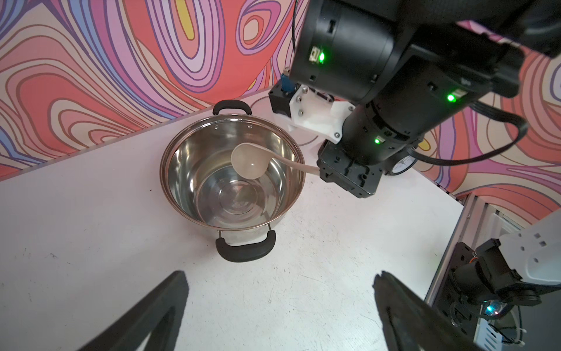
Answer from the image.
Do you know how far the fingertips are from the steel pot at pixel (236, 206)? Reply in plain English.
My estimate: 35.9 cm.
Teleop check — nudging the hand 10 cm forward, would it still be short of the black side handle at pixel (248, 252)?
yes
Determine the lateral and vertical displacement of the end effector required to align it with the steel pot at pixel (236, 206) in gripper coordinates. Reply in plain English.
In the gripper's own frame, pointing the fingers straight at the steel pot at pixel (236, 206) calls for a shift of 10.0 cm to the left and 17.5 cm down.
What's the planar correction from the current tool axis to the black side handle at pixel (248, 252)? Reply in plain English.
It's 4.5 cm to the left and 12.5 cm down.
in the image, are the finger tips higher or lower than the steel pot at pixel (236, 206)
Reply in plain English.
The finger tips are lower in the image.
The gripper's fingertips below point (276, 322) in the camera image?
No.
